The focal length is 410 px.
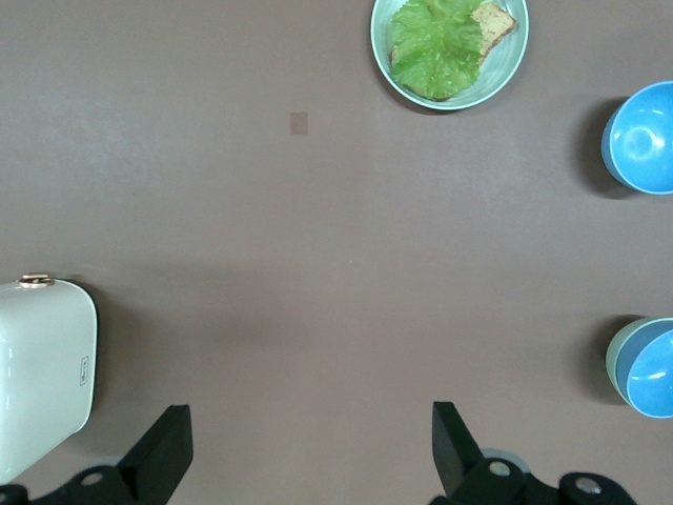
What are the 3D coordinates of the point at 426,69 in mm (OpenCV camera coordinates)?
(108, -232, 504)

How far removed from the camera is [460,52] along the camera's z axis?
498 millimetres

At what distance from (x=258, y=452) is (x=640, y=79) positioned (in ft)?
2.45

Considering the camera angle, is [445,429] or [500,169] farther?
[500,169]

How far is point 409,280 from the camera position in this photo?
57.3 centimetres

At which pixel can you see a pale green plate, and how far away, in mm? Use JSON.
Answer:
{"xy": [506, 78], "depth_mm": 516}

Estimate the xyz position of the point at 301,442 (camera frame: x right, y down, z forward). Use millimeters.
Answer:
(-58, 278, 609)

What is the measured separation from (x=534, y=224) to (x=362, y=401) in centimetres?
35.0

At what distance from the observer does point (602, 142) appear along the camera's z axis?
0.52 m

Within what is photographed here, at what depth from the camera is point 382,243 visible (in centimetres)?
56.8

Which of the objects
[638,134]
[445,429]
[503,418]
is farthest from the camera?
[503,418]

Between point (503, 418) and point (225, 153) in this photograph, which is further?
point (503, 418)

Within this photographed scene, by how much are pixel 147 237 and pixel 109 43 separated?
0.867 feet

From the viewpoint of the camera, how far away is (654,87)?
483mm

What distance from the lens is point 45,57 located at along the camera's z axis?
549 millimetres

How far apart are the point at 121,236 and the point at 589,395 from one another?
711 mm

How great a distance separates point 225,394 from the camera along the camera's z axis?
1.978ft

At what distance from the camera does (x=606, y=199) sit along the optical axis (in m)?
0.55

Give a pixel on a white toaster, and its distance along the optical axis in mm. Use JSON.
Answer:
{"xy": [43, 368], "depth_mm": 484}
